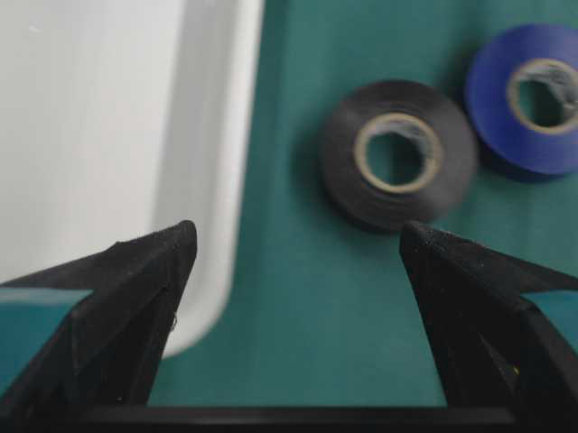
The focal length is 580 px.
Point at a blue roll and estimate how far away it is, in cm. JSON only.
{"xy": [538, 53], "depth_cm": 26.9}
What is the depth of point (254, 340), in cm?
25.3
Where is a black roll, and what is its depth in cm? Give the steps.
Position in the image: (408, 108)
Edges: (323, 175), (471, 130)
Apparent size = √((471 − 323)² + (175 − 130)²) = 155 px
Real size ≈ 7.1 cm
Distance = focal length × real size ÷ apparent size = 580 × 7.1 ÷ 155 = 26.6 cm
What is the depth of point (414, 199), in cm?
25.3
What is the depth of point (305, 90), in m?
0.279
